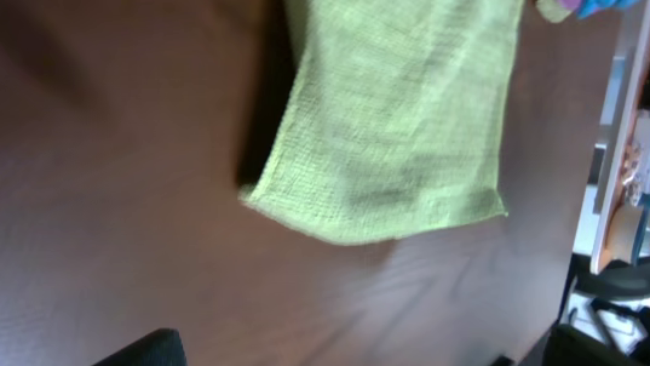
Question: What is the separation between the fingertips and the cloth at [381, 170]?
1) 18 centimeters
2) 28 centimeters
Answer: 1)

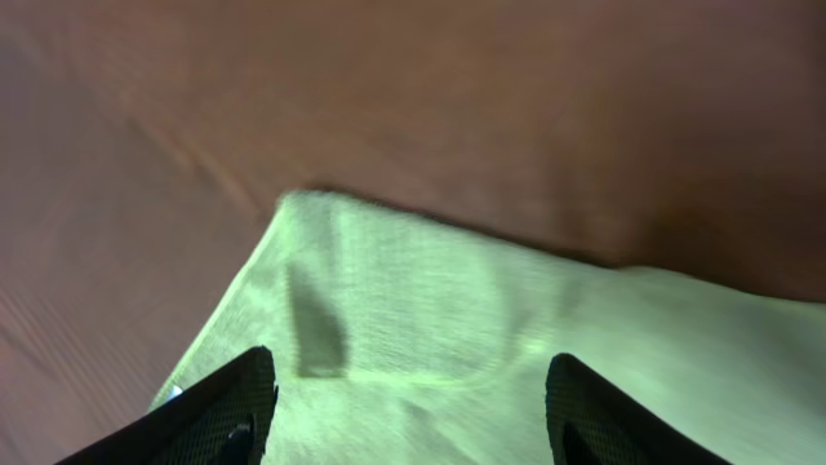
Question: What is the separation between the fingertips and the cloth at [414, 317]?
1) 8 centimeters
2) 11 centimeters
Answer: 2)

